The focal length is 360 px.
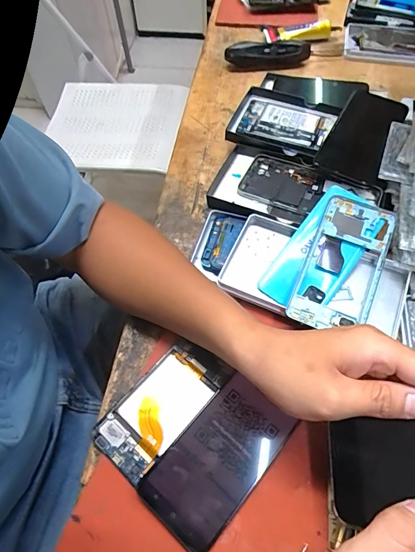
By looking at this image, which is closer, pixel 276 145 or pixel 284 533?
pixel 284 533

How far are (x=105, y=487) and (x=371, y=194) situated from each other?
42.4 centimetres

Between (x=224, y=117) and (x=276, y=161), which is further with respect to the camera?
(x=224, y=117)

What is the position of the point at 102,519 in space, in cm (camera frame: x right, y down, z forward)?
(-8.3, 19.4, 28.8)

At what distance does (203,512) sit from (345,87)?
560mm

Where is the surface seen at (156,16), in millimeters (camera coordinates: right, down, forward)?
(-234, -1187, 1655)

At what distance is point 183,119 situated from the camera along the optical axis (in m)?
0.55

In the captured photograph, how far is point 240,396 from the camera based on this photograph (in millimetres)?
327

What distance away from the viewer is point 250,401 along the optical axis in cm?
32.5

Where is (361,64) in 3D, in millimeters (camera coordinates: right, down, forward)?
(258, -356, 609)

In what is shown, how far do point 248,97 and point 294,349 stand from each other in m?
0.40

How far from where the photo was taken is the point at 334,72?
0.60m

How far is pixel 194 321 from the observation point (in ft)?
0.99

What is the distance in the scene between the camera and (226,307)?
295mm

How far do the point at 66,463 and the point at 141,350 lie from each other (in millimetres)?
217

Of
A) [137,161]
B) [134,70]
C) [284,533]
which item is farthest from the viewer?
[134,70]

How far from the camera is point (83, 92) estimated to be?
99.4cm

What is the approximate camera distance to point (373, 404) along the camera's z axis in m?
0.23

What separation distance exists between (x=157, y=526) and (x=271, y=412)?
0.13 meters

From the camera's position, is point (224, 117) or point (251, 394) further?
point (224, 117)

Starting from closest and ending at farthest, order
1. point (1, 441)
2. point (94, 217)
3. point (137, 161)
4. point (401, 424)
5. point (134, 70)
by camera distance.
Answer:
point (401, 424) → point (1, 441) → point (94, 217) → point (137, 161) → point (134, 70)

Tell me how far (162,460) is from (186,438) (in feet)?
0.08

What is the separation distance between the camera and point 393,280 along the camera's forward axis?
1.264 ft
